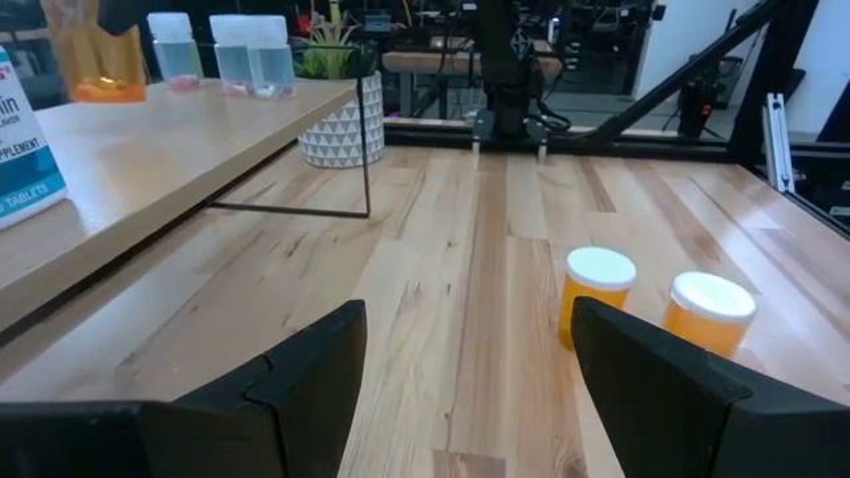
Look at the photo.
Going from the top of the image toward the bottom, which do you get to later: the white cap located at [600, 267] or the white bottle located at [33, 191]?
the white cap

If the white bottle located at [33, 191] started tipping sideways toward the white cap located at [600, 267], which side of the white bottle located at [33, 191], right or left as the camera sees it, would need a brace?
right

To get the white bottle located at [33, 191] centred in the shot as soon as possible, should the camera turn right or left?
left

